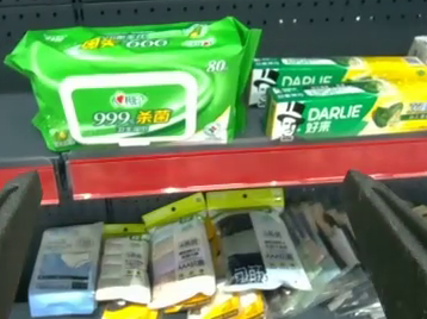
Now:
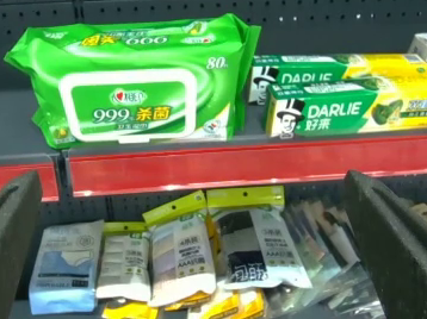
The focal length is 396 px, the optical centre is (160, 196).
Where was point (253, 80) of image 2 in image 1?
[253, 83]
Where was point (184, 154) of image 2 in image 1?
[184, 156]
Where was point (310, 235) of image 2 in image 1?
[310, 237]
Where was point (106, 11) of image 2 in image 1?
[106, 13]
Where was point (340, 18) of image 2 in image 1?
[340, 20]
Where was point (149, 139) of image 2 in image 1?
[150, 142]
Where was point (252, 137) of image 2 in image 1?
[252, 140]
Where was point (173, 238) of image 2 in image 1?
[173, 240]
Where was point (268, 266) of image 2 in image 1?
[268, 268]
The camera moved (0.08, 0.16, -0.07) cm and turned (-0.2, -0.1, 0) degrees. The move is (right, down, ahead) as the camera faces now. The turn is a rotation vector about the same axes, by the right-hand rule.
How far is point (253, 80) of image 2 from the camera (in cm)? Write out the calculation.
Same point in image 1: (253, 83)
Lens distortion: small
Corrected for the turn = (253, 83) rotated by (0.2, 0.1, 0) degrees = (254, 81)
Shift in x = 254 − 253 = 1 px, too small to triangulate
Depth by eye ≈ 42.1 cm
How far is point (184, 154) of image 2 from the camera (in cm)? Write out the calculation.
Same point in image 1: (184, 156)
Lens distortion: small
Corrected for the turn = (184, 156) rotated by (0.2, 0.1, 0) degrees = (185, 155)
Shift in x = 185 − 184 = 1 px, too small to triangulate
Depth by eye ≈ 38.7 cm
